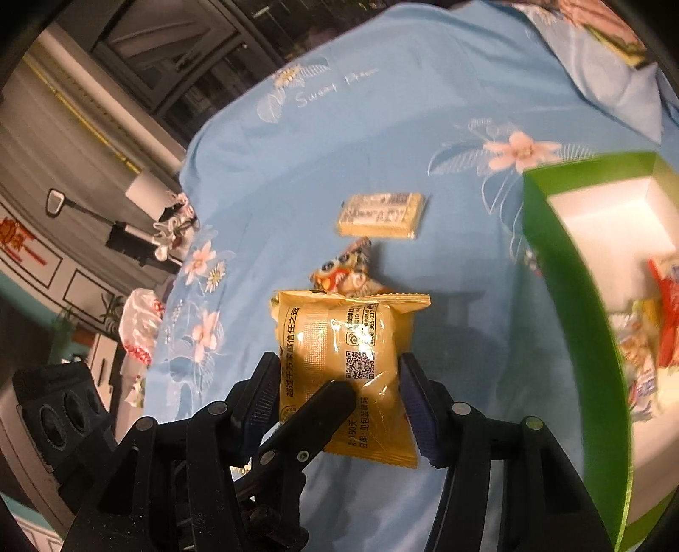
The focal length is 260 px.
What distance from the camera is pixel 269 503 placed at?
2.42 inches

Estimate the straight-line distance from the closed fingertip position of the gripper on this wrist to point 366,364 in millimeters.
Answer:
22

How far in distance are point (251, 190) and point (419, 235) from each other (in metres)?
0.43

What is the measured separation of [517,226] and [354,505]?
284mm

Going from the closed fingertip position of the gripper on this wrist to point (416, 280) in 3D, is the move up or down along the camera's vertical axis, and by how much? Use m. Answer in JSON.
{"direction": "up", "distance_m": 0.046}

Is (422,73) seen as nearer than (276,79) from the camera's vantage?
Yes

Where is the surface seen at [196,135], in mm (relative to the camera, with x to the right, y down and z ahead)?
(-386, -426, 547)

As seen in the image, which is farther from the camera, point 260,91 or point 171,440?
point 260,91

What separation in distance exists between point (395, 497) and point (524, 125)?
46.1 cm

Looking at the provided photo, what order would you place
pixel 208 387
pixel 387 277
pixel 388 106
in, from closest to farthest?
pixel 387 277, pixel 208 387, pixel 388 106

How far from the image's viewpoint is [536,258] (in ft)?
0.58

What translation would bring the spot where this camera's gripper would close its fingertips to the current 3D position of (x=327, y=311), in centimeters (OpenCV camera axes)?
(-0.5, -2.8, -1.1)

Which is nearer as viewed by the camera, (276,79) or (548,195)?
(548,195)

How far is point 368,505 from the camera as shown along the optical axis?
0.15m

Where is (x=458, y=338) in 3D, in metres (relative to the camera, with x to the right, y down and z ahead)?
(0.097, 0.038, 0.191)

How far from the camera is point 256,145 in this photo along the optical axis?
494 millimetres

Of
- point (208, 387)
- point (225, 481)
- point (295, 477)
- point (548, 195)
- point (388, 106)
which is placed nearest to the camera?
point (225, 481)

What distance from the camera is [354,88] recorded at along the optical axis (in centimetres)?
38.1

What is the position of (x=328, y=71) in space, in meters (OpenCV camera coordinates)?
(-0.017, -0.425, 0.374)

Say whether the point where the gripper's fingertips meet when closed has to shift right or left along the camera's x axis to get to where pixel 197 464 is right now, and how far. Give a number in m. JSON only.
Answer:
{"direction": "left", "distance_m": 0.037}

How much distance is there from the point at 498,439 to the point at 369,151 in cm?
43.3

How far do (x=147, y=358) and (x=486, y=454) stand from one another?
0.95m

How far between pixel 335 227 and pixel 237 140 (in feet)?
1.26

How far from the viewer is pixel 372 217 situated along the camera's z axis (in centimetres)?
28.7

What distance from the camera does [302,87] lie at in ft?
1.32

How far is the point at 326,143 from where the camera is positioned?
0.45 m

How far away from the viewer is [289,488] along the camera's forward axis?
0.225 ft
